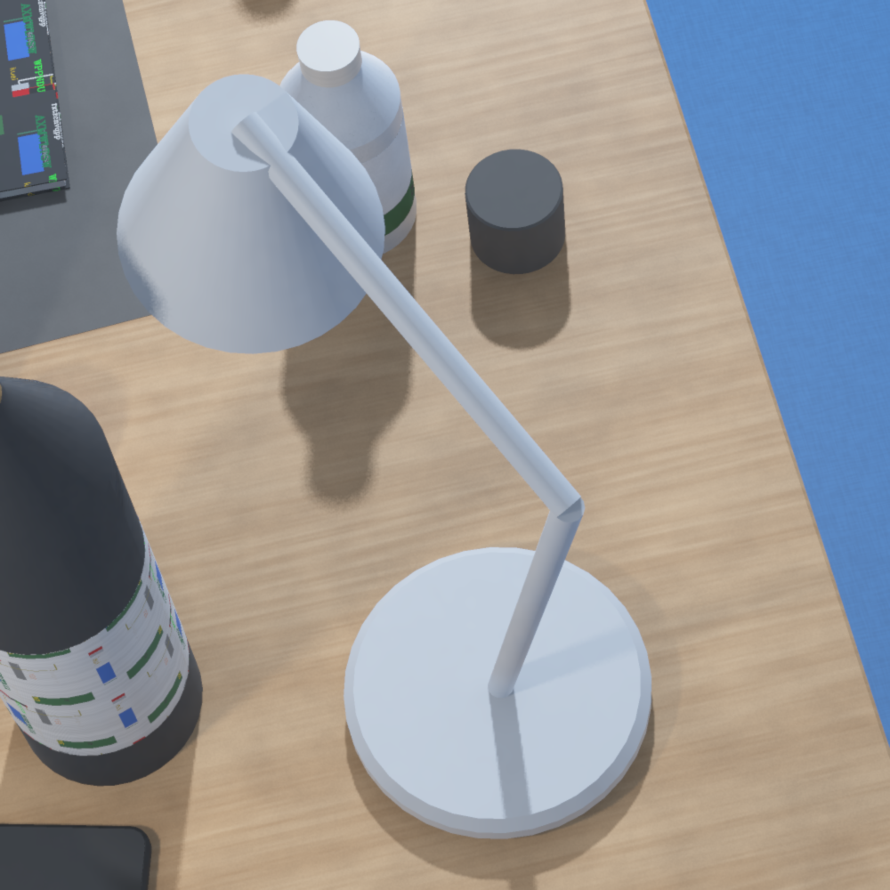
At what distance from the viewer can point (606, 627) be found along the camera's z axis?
1.181 m

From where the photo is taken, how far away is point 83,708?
1.099 m

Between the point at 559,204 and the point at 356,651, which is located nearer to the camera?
the point at 356,651

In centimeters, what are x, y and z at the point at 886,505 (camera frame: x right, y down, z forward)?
(38.5, 5.2, 220.0)

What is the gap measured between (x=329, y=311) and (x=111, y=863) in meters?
0.318

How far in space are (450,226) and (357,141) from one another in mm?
109

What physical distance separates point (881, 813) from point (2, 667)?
401mm

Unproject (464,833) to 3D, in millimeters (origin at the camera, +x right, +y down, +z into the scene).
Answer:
(9, 177, 1149)

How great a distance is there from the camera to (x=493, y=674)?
1145mm

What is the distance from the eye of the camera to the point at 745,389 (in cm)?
125.6

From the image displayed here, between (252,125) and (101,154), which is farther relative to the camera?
(101,154)

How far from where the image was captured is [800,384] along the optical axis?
2.263 m

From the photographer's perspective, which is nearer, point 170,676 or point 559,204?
point 170,676

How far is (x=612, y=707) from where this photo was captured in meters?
1.162

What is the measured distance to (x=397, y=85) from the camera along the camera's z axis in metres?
1.236

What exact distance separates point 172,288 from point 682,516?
1.153ft

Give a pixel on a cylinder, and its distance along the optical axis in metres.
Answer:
[515,211], 1.264 metres

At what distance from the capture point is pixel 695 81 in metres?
2.427
